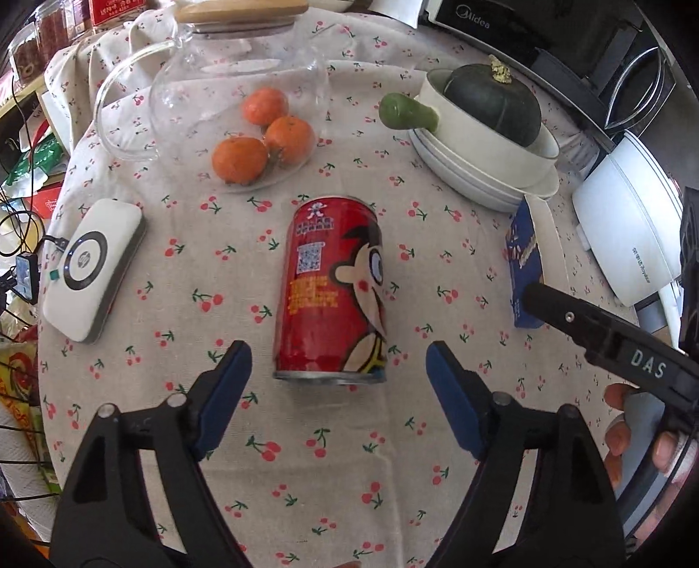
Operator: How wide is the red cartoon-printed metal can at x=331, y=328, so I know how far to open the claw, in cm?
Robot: roughly 4.3 centimeters
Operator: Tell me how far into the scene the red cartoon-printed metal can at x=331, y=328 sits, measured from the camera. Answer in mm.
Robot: roughly 99 millimeters
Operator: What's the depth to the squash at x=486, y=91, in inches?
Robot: roughly 6.3 inches
